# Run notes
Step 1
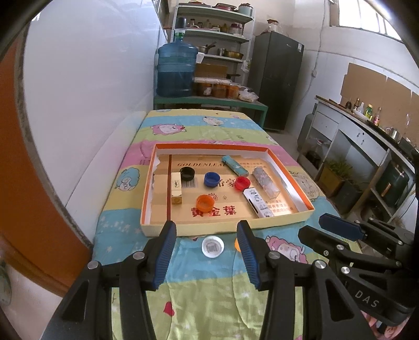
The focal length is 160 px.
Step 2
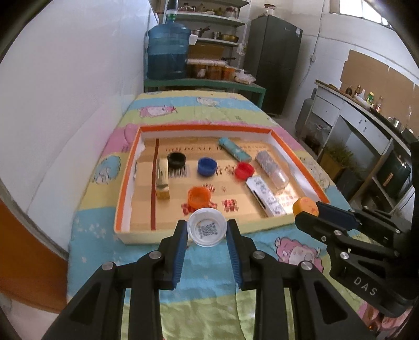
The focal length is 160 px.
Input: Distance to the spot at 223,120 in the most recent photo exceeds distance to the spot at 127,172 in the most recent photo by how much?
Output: 21.9cm
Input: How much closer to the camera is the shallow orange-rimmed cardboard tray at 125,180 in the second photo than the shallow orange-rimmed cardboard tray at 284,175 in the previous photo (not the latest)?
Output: 15.6cm
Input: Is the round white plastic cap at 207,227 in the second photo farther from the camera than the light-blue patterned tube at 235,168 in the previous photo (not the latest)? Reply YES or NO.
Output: NO
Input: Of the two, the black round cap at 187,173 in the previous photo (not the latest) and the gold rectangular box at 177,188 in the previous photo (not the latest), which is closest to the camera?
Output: the gold rectangular box
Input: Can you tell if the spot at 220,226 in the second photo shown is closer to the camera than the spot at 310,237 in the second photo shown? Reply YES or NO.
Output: YES
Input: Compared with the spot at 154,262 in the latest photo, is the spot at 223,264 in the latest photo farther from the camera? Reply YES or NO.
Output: YES
